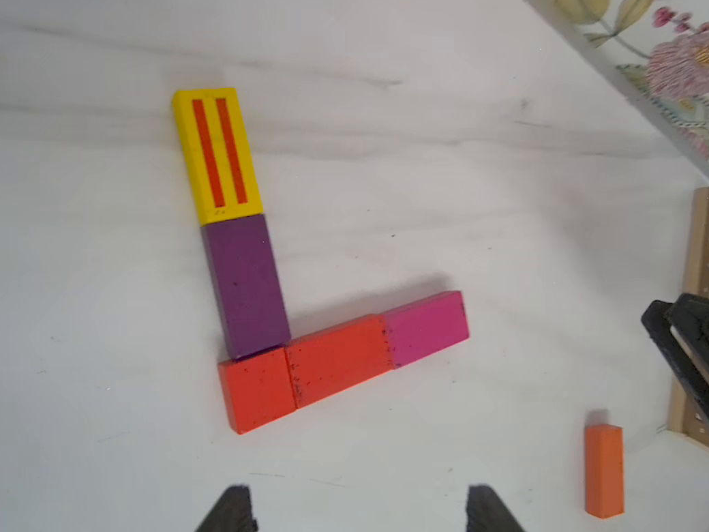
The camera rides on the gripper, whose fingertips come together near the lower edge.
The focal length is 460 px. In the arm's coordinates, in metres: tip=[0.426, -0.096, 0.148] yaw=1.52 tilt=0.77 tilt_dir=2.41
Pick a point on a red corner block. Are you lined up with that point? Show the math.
Red corner block: at (256, 388)
Where the gripper would land if lowered vertically: (205, 399)
Gap right in the picture ≈ 0.019 m
Gap up in the picture ≈ 0.005 m
Picture right, in the arm's axes = (cos(yaw), sin(yaw)) = (cos(1.52), sin(1.52)) = (0.051, 0.999)
Picture up, in the arm's axes = (-sin(yaw), cos(yaw)) = (-0.999, 0.051)
Move = gap right × picture right + gap up × picture up = 0.019 × (0.051, 0.999) + 0.005 × (-0.999, 0.051) = (-0.004, 0.019) m
Target = tip + move = (0.426, -0.096) + (-0.004, 0.019) = (0.422, -0.077) m
Distance to move = √((-0.004)² + 0.019²) = 0.019 m
Lined up (within 0.02 m)? 0.019 < 0.02, so yes
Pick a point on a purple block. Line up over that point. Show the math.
Purple block: at (245, 284)
Where the gripper would land if lowered vertically: (205, 399)
Gap right in the picture ≈ 0.012 m
Gap up in the picture ≈ 0.050 m
Picture right, in the arm's axes = (cos(yaw), sin(yaw)) = (cos(1.52), sin(1.52)) = (0.051, 0.999)
Picture up, in the arm's axes = (-sin(yaw), cos(yaw)) = (-0.999, 0.051)
Move = gap right × picture right + gap up × picture up = 0.012 × (0.051, 0.999) + 0.050 × (-0.999, 0.051) = (-0.049, 0.015) m
Target = tip + move = (0.426, -0.096) + (-0.049, 0.015) = (0.377, -0.081) m
Distance to move = √((-0.049)² + 0.015²) = 0.051 m
Lined up to begin with (within 0.02 m)? 0.051 ≥ 0.02, so no
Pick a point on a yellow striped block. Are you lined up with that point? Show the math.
Yellow striped block: at (215, 154)
Where the gripper would land if lowered vertically: (205, 399)
Gap right in the picture ≈ -0.002 m
Gap up in the picture ≈ 0.105 m
Picture right, in the arm's axes = (cos(yaw), sin(yaw)) = (cos(1.52), sin(1.52)) = (0.051, 0.999)
Picture up, in the arm's axes = (-sin(yaw), cos(yaw)) = (-0.999, 0.051)
Move = gap right × picture right + gap up × picture up = -0.002 × (0.051, 0.999) + 0.105 × (-0.999, 0.051) = (-0.105, 0.003) m
Target = tip + move = (0.426, -0.096) + (-0.105, 0.003) = (0.321, -0.093) m
Distance to move = √((-0.105)² + 0.003²) = 0.105 m
Lined up (within 0.02 m)? 0.105 ≥ 0.02, so no
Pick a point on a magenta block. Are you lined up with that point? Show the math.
Magenta block: at (425, 328)
Where the gripper would land if lowered vertically: (205, 399)
Gap right in the picture ≈ 0.119 m
Gap up in the picture ≈ 0.028 m
Picture right, in the arm's axes = (cos(yaw), sin(yaw)) = (cos(1.52), sin(1.52)) = (0.051, 0.999)
Picture up, in the arm's axes = (-sin(yaw), cos(yaw)) = (-0.999, 0.051)
Move = gap right × picture right + gap up × picture up = 0.119 × (0.051, 0.999) + 0.028 × (-0.999, 0.051) = (-0.022, 0.120) m
Target = tip + move = (0.426, -0.096) + (-0.022, 0.120) = (0.404, 0.024) m
Distance to move = √((-0.022)² + 0.120²) = 0.122 m
Lined up (within 0.02 m)? 0.122 ≥ 0.02, so no
